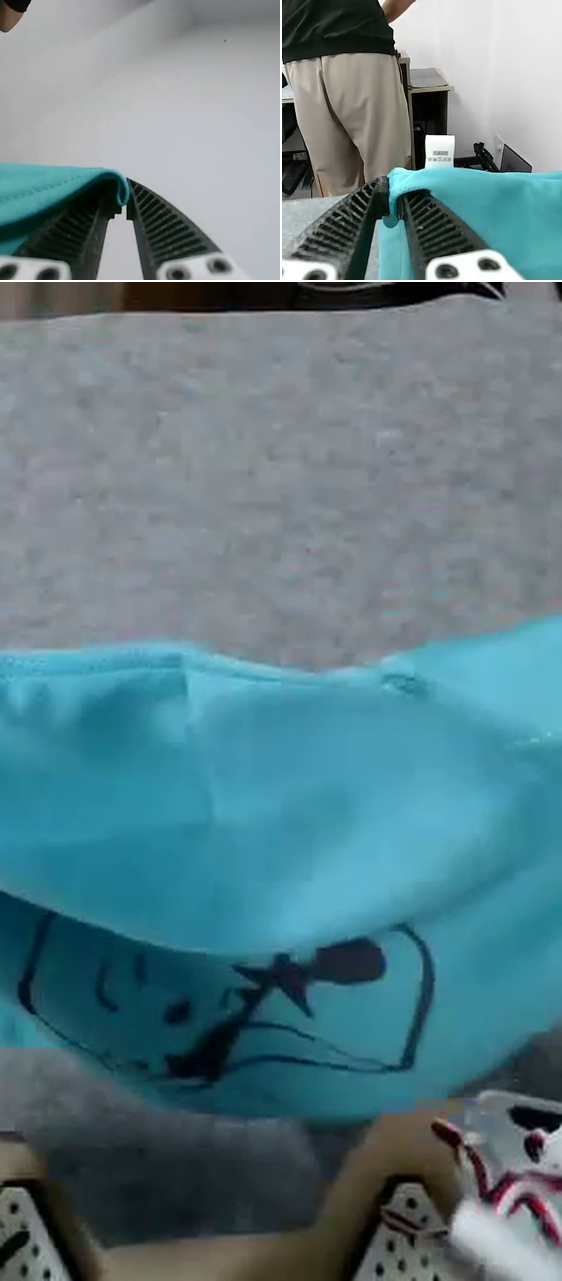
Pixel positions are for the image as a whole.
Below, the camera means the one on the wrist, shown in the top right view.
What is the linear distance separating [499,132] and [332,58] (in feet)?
3.24

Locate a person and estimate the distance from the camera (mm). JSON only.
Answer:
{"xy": [332, 88], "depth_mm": 675}

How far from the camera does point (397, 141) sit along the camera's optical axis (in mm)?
783

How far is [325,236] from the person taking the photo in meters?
0.09

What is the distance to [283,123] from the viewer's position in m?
1.57

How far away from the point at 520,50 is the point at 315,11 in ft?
2.75

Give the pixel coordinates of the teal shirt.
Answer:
[501, 215]

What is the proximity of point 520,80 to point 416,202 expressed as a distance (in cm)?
116.0

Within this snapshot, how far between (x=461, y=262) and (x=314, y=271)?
0.04 m

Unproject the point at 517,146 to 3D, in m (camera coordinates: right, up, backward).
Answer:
(0.434, -0.028, -1.258)

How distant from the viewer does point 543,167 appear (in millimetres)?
1110

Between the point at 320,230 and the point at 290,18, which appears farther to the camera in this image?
the point at 290,18

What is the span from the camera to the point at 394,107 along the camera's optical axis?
0.74 metres

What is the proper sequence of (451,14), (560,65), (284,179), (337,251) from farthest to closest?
(284,179) > (451,14) > (560,65) > (337,251)

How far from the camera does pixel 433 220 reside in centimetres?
9.8

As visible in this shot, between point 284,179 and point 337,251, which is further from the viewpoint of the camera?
point 284,179

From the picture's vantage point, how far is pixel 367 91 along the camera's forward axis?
69.0cm

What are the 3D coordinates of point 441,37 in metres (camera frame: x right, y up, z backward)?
(0.106, 0.562, -1.463)

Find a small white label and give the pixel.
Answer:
(438, 153)

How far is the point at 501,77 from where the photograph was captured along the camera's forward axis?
4.293 feet
